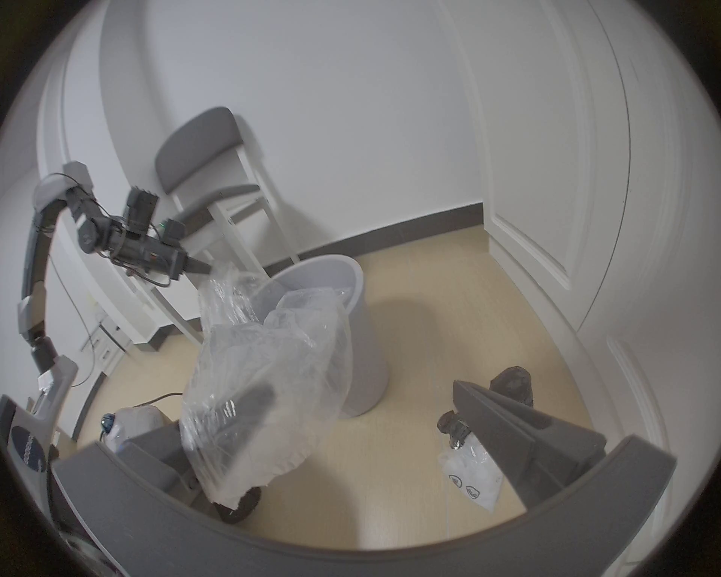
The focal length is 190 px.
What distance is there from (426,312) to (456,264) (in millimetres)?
219

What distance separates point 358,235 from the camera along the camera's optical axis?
0.78 meters

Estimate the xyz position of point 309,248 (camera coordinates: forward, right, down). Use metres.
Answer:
(0.833, -0.225, -0.181)

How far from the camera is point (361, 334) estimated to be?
0.24 metres

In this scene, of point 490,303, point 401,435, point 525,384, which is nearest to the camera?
point 525,384

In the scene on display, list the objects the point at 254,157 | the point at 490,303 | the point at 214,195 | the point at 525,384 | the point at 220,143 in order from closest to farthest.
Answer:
1. the point at 525,384
2. the point at 214,195
3. the point at 490,303
4. the point at 220,143
5. the point at 254,157

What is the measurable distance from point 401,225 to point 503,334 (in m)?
0.54

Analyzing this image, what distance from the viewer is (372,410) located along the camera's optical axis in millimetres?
333

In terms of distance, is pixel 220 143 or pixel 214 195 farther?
pixel 220 143

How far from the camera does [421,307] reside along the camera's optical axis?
1.627 ft

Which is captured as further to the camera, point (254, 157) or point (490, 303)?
point (254, 157)

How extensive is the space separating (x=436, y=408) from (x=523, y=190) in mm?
432

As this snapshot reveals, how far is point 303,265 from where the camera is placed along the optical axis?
35.5 cm

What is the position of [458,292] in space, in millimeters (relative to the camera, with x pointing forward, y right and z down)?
(489, 264, 8)

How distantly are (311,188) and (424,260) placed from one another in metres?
0.50

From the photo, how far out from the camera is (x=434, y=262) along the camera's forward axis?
2.055 ft

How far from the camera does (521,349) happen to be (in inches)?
12.14

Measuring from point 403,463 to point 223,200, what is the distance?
61.5 centimetres

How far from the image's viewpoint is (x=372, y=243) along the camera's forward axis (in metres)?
0.80

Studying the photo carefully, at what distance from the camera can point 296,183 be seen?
2.177 feet

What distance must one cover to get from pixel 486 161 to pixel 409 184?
0.31 m

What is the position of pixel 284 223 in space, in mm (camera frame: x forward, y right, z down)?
(766, -322, -278)

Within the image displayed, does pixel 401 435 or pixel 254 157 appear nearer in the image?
pixel 401 435
